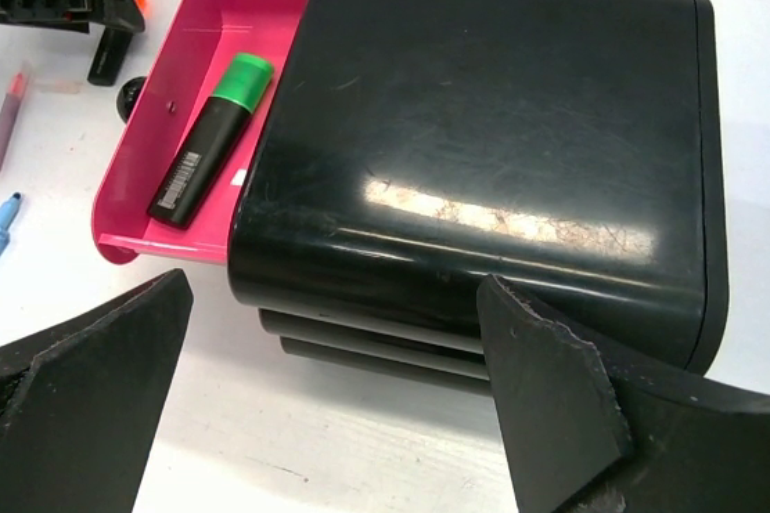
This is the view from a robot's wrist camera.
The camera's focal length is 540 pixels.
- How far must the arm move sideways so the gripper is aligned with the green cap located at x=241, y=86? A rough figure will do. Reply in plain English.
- Taken left-right from the claw, the green cap located at x=241, y=86 is located 57 millimetres left.
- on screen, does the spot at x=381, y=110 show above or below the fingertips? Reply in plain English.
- The spot at x=381, y=110 appears above the fingertips in the photo.
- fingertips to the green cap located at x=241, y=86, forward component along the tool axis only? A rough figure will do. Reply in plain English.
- For the fingertips to be even with the green cap located at x=241, y=86, the arm must advance 166 millimetres.
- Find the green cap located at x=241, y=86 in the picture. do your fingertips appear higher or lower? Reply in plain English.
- In the picture, the fingertips appear lower than the green cap located at x=241, y=86.
